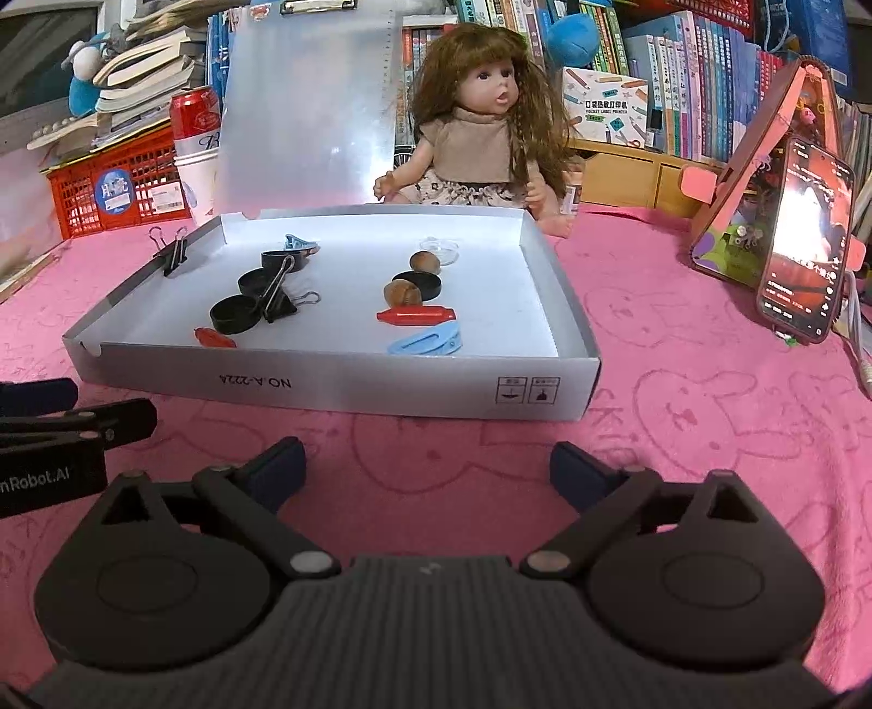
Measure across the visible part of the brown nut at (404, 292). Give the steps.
True size ~ 2.2 cm
Endpoints: (384, 294), (419, 291)
Size in the image = sqrt((419 - 384)**2 + (294 - 291)**2) = 35 px
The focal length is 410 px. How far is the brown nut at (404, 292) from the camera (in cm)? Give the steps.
Distance = focal length * true size / size in the image = 410 * 2.2 / 35 = 25.8 cm
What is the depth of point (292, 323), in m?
0.241
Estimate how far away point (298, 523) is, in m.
0.135
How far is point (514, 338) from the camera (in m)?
0.229
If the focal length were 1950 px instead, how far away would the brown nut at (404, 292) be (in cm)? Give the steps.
Distance = focal length * true size / size in the image = 1950 * 2.2 / 35 = 122.6 cm
